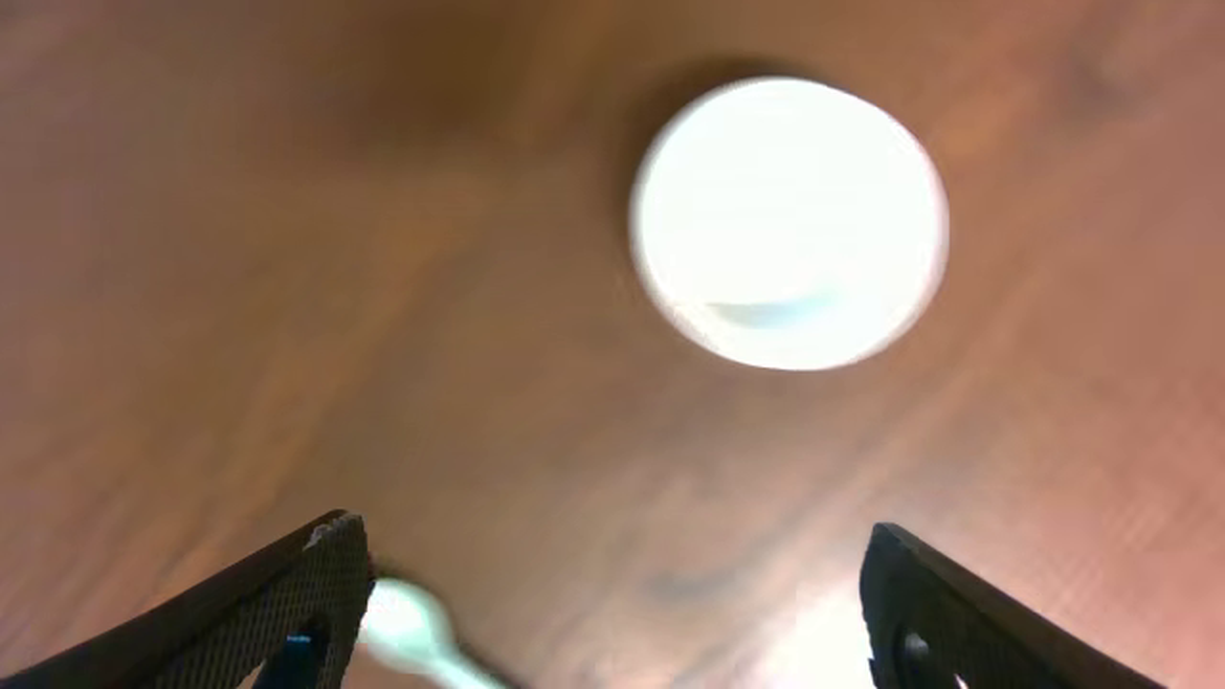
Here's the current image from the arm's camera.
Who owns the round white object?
The photo can't show who owns it.

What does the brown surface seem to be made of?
Dark brown wood

In the real world, how wide is the white cup near 789,221 (inches)?
6 inches

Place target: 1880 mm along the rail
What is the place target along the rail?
The place target is 1880 mm along the rail.

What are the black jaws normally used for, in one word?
Gripping

